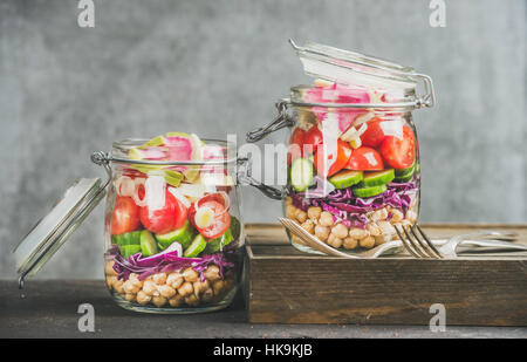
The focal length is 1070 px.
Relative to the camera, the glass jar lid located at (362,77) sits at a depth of 0.807 metres.
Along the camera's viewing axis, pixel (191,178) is 0.787 metres out.
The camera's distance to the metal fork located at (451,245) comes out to 0.826 metres.
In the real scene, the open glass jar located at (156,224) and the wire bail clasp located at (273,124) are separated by 0.143 metres, point to point.
